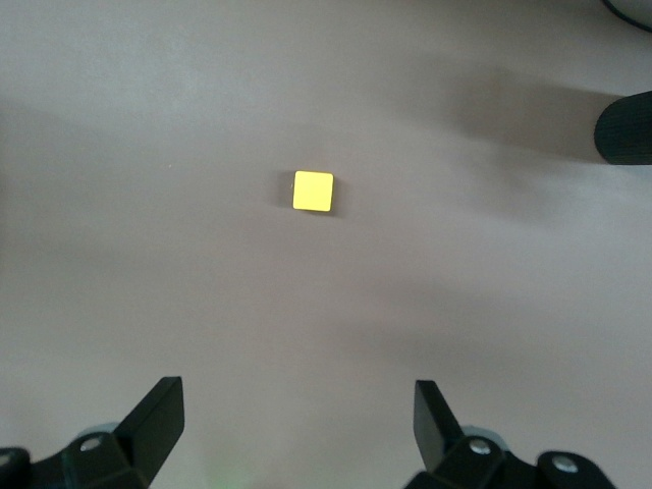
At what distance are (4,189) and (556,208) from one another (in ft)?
2.635

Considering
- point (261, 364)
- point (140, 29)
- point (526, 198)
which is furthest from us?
point (261, 364)

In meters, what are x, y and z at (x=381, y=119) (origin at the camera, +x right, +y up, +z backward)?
(0.074, 0.178, -0.553)

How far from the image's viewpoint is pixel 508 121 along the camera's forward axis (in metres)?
0.559

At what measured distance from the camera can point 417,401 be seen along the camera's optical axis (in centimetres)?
14.4

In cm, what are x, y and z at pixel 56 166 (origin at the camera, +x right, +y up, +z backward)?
(-38.4, 11.2, -55.2)

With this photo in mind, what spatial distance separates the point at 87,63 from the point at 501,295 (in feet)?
2.238

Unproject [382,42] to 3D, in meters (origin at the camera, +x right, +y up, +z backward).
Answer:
(0.073, 0.277, -0.533)

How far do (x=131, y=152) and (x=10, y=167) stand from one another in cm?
17.2

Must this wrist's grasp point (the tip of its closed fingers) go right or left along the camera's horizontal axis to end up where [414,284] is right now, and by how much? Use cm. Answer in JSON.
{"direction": "right", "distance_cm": 14.1}

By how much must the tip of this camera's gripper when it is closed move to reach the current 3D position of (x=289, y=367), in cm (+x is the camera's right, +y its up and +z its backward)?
(-5.0, -13.2, -45.8)

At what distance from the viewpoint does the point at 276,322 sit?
60.7 centimetres

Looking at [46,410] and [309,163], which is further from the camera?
[46,410]

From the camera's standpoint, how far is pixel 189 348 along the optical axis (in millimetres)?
611

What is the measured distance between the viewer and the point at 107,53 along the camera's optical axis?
525 millimetres

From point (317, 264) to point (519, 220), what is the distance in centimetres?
30.9

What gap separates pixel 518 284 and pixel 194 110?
0.543 metres

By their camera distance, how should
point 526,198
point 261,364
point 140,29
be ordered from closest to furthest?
1. point 140,29
2. point 526,198
3. point 261,364

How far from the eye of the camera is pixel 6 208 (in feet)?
1.839

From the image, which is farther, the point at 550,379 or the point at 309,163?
the point at 550,379

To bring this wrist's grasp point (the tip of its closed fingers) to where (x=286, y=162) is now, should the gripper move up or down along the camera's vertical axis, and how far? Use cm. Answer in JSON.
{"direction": "up", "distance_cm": 17.9}

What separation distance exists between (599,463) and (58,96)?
3.368 feet

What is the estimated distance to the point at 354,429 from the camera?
64.7cm

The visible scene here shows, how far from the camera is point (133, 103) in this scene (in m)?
0.538

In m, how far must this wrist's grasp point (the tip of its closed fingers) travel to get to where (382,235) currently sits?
0.438

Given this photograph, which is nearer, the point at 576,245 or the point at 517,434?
the point at 576,245

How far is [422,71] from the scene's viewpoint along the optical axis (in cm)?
54.2
